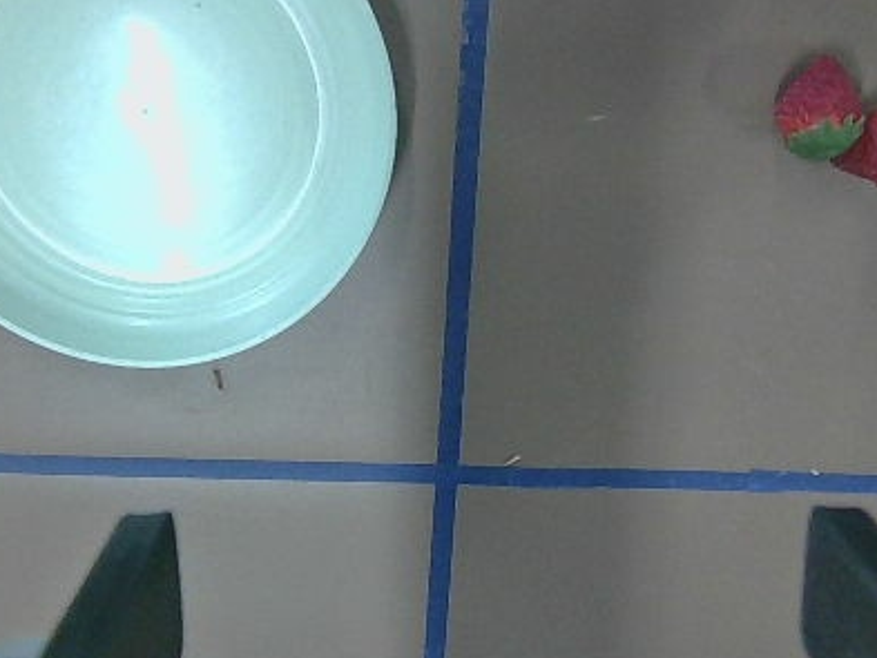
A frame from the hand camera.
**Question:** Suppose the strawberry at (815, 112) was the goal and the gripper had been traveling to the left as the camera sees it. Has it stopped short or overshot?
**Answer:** overshot

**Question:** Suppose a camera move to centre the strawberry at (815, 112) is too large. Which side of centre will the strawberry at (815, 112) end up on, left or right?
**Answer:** left

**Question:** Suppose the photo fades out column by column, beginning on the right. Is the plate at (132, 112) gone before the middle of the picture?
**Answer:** no

